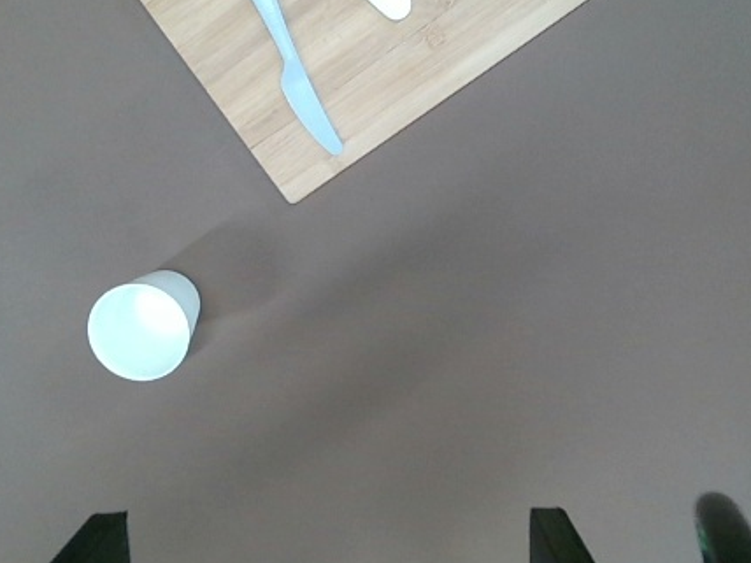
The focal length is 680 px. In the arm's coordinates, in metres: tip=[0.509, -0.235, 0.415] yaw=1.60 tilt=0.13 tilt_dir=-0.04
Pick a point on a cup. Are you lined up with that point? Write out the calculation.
Cup: pixel (143, 321)
Going straight down, the gripper lands at: (360, 221)
Error right in the image ≈ -0.164 m
Error up in the image ≈ -0.062 m
Image right, in the arm's axes = (cos(yaw), sin(yaw)) = (cos(1.60), sin(1.60)) = (-0.029, 1.000)
Image up, in the arm's axes = (-sin(yaw), cos(yaw)) = (-1.000, -0.029)
Move = error right · image right + error up · image up = -0.164 · (-0.029, 1.000) + (-0.062) · (-1.000, -0.029) = (0.067, -0.162) m
Goal = tip + move = (0.509, -0.235) + (0.067, -0.162) = (0.576, -0.397) m
Length of the move = √(0.067² + (-0.162)²) = 0.175 m
Lined up (within 0.02 m)? 0.175 ≥ 0.02, so no
